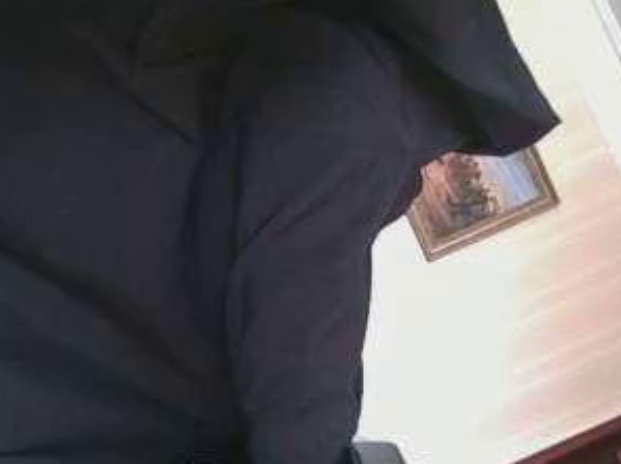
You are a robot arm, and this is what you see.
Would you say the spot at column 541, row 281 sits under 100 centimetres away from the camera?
No

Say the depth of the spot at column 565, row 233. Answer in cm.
~367.4 centimetres

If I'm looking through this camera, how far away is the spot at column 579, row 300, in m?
~3.680 metres

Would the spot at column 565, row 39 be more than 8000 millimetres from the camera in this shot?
No

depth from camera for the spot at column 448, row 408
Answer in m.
~3.695 metres

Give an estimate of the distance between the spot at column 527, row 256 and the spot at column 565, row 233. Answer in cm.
~19.0 centimetres

